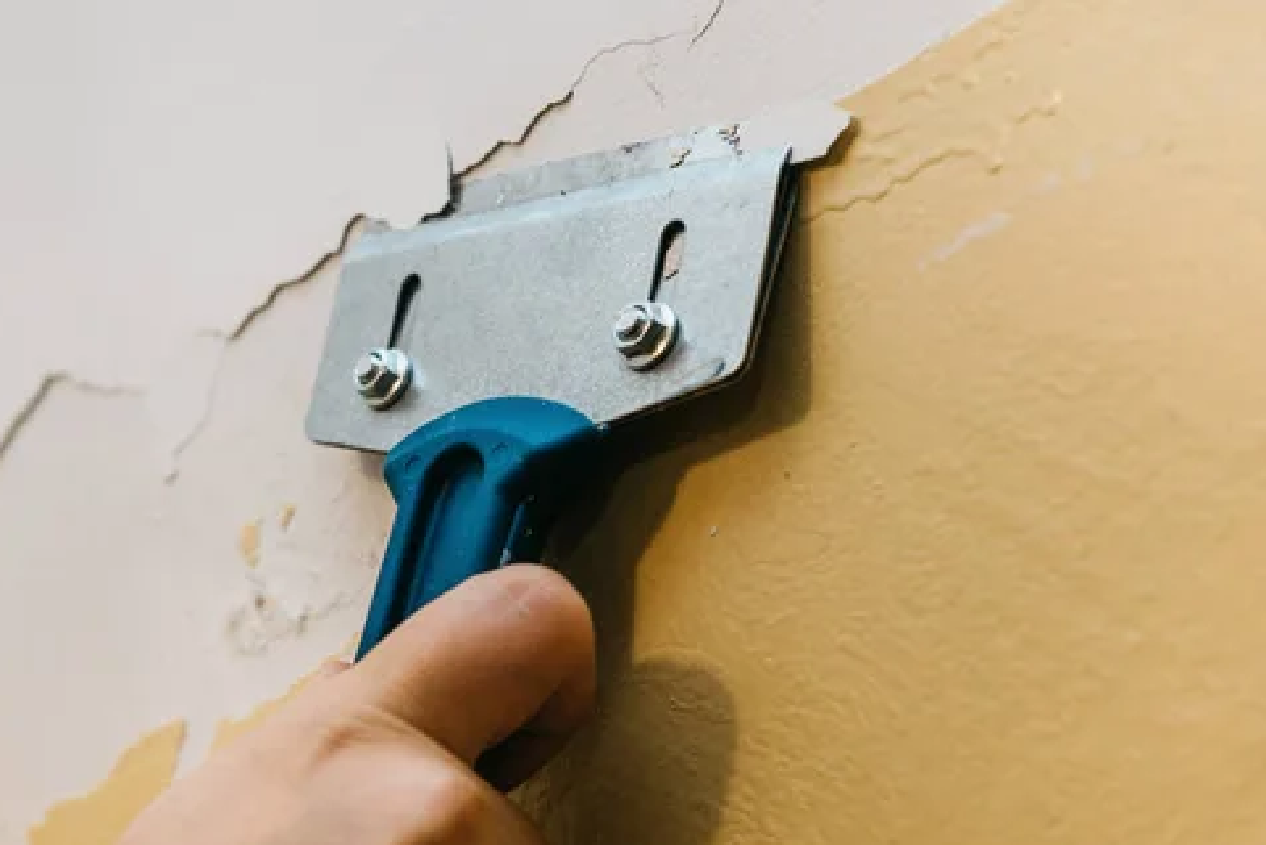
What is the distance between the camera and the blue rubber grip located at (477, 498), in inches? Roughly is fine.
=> 15
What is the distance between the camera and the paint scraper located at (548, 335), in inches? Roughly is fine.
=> 16
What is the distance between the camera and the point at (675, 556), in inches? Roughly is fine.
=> 15
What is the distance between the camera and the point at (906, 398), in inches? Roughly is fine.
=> 15
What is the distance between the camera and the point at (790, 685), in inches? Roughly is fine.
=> 15
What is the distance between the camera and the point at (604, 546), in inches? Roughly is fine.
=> 16
